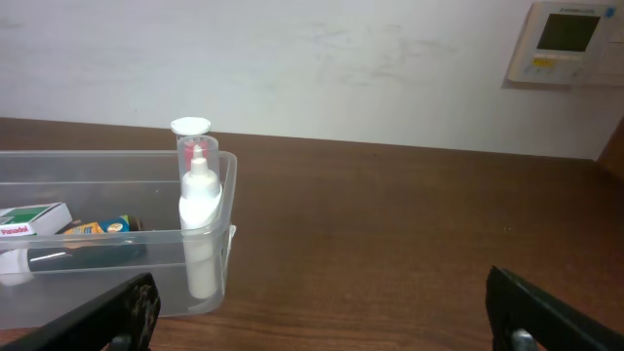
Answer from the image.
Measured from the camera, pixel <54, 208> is 12.3 inches away.
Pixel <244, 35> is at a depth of 21.2 inches.
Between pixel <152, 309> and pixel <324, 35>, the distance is 20.8 inches.
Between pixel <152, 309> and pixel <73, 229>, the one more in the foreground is pixel <152, 309>.
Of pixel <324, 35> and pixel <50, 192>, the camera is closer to pixel <50, 192>.
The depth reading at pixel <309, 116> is 23.9 inches.
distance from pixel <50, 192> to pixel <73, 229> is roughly 1.8 inches
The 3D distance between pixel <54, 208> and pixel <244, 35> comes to 15.0 inches.
